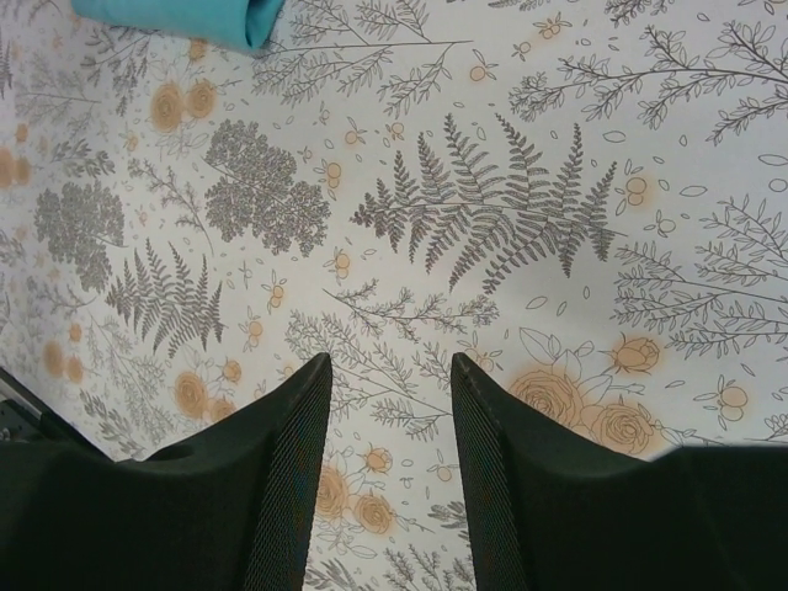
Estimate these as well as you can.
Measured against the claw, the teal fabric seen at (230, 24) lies left.
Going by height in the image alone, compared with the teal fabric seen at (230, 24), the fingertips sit lower.
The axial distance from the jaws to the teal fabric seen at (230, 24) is 26.9 cm.
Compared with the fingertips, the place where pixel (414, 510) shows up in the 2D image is lower.
